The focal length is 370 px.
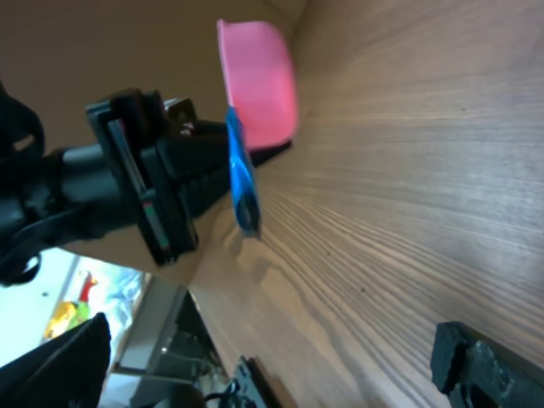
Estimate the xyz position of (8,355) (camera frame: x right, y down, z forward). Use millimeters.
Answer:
(-1231, 708, 1720)

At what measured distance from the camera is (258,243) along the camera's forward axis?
2.017 ft

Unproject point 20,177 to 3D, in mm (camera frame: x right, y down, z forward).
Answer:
(-138, -15, 203)

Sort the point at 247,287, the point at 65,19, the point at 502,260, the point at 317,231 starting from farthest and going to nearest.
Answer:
the point at 65,19 → the point at 247,287 → the point at 317,231 → the point at 502,260

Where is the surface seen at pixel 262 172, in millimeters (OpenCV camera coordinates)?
(-18, -60, 712)

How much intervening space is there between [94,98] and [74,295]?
54.62 inches

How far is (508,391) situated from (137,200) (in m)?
0.182

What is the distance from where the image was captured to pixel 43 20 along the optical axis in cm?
64.1

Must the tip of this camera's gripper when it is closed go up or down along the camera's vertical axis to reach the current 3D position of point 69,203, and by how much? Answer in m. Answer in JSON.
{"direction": "up", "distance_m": 0.035}

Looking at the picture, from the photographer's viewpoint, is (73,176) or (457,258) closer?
(73,176)

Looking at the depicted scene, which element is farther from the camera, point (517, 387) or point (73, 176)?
point (73, 176)

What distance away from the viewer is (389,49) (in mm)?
481

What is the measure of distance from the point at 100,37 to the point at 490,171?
691 millimetres

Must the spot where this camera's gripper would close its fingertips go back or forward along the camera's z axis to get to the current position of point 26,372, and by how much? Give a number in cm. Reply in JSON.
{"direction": "back", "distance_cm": 2.9}

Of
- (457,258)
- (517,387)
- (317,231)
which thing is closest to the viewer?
(517,387)

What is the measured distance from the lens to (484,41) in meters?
0.345

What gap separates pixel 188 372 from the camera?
211.1cm

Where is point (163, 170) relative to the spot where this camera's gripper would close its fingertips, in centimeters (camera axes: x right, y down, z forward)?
(-5.9, -5.3, 10.3)

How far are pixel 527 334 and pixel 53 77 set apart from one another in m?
0.770

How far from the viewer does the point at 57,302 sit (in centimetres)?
175.5

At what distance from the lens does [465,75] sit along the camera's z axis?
1.156 feet

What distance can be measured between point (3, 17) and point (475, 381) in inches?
31.94

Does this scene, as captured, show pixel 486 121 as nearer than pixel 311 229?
Yes

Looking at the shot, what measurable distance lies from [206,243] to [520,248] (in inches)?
26.87

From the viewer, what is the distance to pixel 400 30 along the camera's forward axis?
0.473 metres

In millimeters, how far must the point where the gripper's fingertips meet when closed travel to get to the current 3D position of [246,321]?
492

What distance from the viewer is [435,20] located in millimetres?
418
